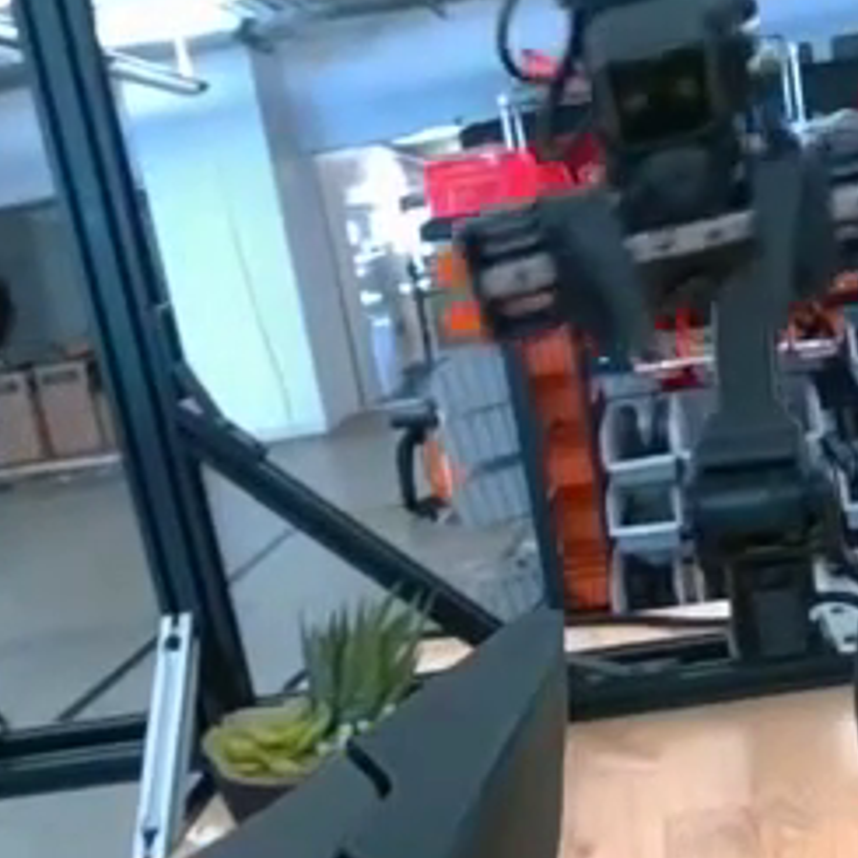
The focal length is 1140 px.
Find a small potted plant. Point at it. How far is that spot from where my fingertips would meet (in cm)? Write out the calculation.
Where the fingertips would meet: at (707, 654), depth ≈ 10.9 cm
Small potted plant: at (278, 740), depth ≈ 56.8 cm
Forward = object depth - fingertip depth = 56.8 - 10.9 = 45.9 cm
Right of the fingertips ≈ -17.1 cm
Down from the fingertips ≈ 12.2 cm
Distance = sqrt(forward^2 + right^2 + down^2) = sqrt(45.9^2 + (-17.1)^2 + 12.2^2) = 50.5 cm
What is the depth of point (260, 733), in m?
0.573
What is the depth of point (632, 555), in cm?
229.3
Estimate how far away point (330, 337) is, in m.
5.100
